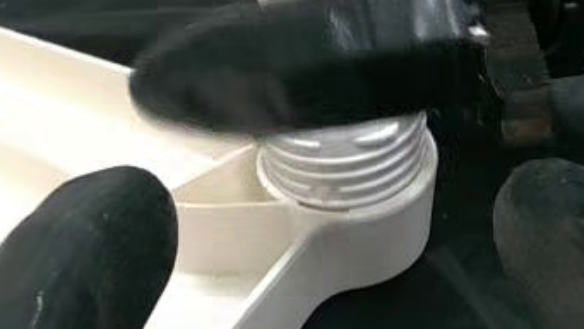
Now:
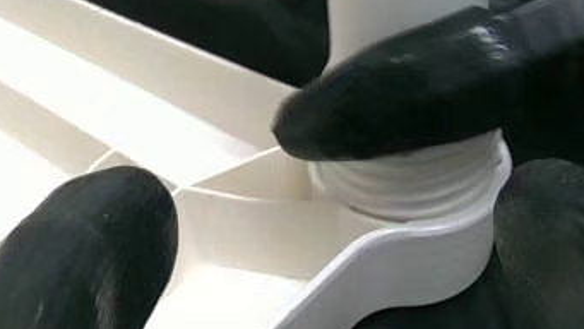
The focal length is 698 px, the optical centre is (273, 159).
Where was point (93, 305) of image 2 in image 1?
on the gripper
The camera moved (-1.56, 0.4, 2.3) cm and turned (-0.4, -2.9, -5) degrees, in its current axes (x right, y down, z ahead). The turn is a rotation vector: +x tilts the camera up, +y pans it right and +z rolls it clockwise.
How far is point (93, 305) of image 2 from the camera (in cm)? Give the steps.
Same point in image 1: it moves with the camera, so can't triangulate
Depth ≈ 6.9 cm
